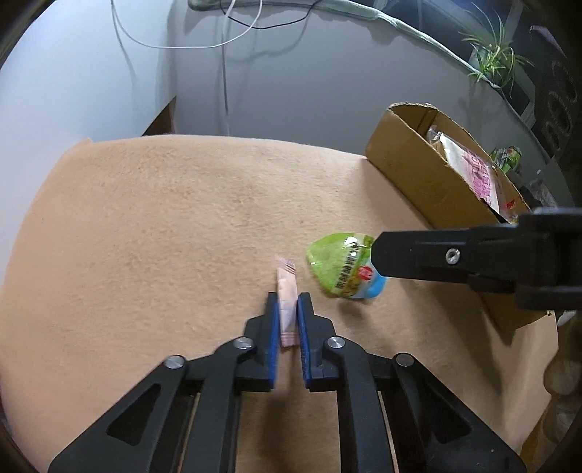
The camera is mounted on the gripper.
[request] Could you tell me how far apart the slim pink sachet at (286, 291) and the tan cloth at (164, 218) really are? Use metres. Round it. Leave out the unit.
[reply] 0.10
[request] I need the depth offset of the surface at (371, 198) relative to the tan cloth at (164, 218), please. Use metres. Round it. Leave out the unit.
[reply] 0.04
[request] Kindly provide the distance between the surface at (262, 124) and the surface at (198, 287). Use metres. Round it. Leave out the unit.
[reply] 0.58
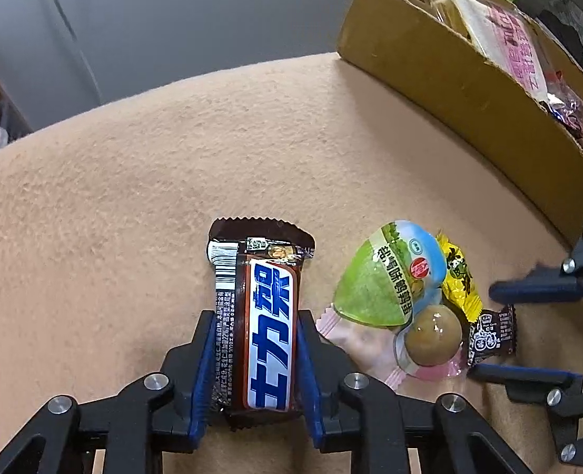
[request] Could you tell me how far apart the brown chocolate bar at (270, 335) and the surface at (424, 104) really are? Use metres. Round it. Leave out the unit.
[reply] 0.16
[request] I need the depth offset of the bench at (105, 203) relative to the brown chocolate bar at (270, 335), please. Use metres. Round it. Leave out the unit.
[reply] 0.02
[request] Kindly provide the distance between the surface at (11, 51) and the bench at (105, 203). Use metres. Round it. Leave out the unit.
[reply] 0.52
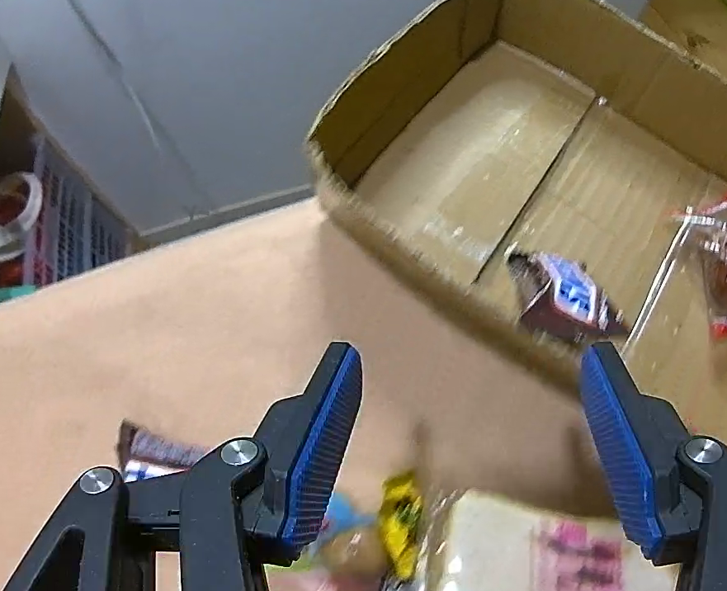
[request] Could you tell me how far apart the surface at (328, 389) and the blue-and-white candy bar at (156, 455) really are? Use metres. Round it. Leave out the unit.
[reply] 0.14
[request] I need the depth offset of the blue-and-white candy bar at (156, 455) relative to the surface at (460, 574), please. Use metres. Round it. Leave out the unit.
[reply] 0.05
[request] Kindly provide the distance between the surface at (524, 8) and the yellow wrapper at (403, 512). Use metres. Round it. Leave out the unit.
[reply] 0.27
